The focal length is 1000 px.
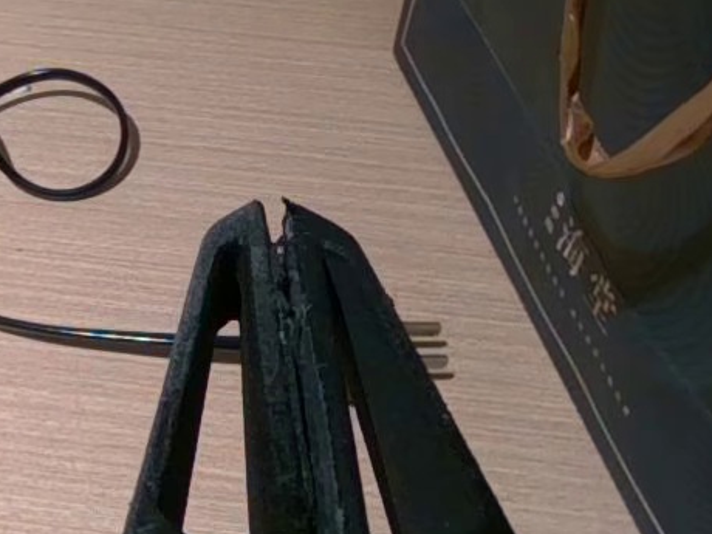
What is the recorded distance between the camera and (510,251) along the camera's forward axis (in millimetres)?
353

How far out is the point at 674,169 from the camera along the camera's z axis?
10.16 inches

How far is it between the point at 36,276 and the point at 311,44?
168 mm

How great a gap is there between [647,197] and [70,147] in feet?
0.702

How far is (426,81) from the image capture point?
39.2cm

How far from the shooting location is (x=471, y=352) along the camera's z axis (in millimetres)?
339

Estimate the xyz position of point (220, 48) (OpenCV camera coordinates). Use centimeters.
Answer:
(-5.9, -9.4, 42.6)

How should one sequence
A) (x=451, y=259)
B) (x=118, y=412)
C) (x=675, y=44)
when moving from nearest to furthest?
(x=675, y=44) < (x=118, y=412) < (x=451, y=259)

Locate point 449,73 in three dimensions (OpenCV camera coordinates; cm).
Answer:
(3.2, -7.0, 37.1)

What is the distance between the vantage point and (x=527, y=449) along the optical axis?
317 mm

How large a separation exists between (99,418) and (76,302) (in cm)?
4.8

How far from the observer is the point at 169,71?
41.1 centimetres

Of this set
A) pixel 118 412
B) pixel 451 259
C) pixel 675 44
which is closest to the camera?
pixel 675 44

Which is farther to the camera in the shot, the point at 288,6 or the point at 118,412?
the point at 288,6

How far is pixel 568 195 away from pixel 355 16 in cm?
18.1

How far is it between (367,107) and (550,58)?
0.393 ft

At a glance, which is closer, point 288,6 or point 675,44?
point 675,44

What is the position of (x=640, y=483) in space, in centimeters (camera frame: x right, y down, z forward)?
(7.9, 6.2, 29.9)

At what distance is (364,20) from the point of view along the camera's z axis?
45.1 centimetres

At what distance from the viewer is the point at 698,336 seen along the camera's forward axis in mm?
262

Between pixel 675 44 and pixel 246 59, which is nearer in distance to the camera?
pixel 675 44

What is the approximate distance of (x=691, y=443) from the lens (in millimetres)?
273

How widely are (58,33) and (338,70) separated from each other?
123 mm
